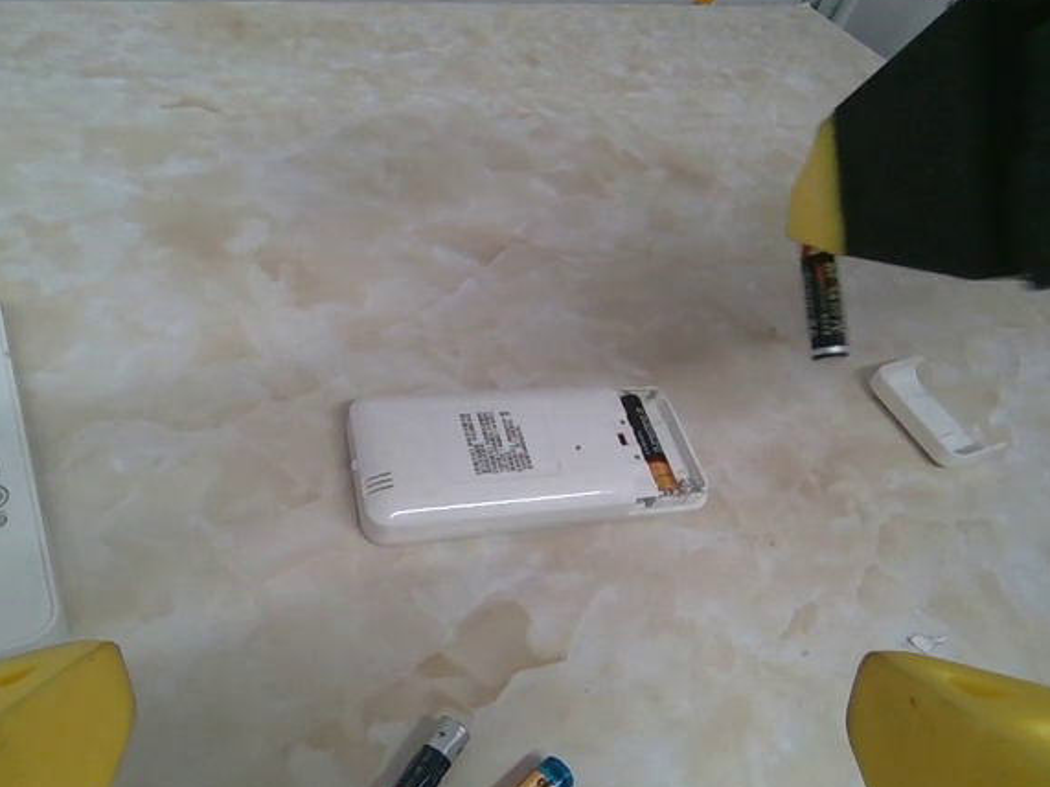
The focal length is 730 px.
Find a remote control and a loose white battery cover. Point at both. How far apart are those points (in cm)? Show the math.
Remote control: pixel (497, 462), depth ≈ 24.4 cm
Loose white battery cover: pixel (940, 410), depth ≈ 33.7 cm
Difference across the image ≈ 21.1 cm
Depth difference = 33.7 - 24.4 = 9.3 cm
Straight-line distance = √(difference across the image² + depth difference²) = √(21.1² + 9.3²) = 23.1 cm
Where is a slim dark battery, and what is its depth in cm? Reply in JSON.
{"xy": [822, 306], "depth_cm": 19.2}
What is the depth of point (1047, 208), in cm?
12.5
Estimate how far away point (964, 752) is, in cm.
7.3
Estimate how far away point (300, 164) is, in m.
0.35
